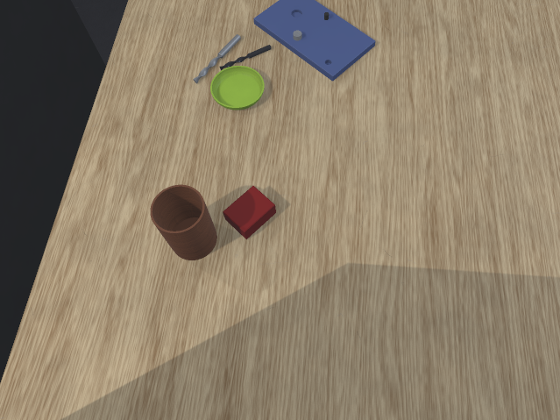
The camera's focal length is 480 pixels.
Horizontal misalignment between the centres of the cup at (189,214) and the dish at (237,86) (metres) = 0.189
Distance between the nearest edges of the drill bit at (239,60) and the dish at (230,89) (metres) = 0.010
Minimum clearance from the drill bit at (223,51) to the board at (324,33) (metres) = 0.030
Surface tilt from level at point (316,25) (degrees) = 0
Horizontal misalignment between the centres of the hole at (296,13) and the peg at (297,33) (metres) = 0.042
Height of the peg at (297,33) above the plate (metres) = 0.006
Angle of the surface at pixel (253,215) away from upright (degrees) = 89
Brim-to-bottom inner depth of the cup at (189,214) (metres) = 0.065
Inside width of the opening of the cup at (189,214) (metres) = 0.044
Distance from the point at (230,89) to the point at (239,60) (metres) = 0.045
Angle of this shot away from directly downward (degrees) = 26
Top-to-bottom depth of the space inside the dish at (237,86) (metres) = 0.009
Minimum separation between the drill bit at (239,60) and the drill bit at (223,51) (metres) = 0.007
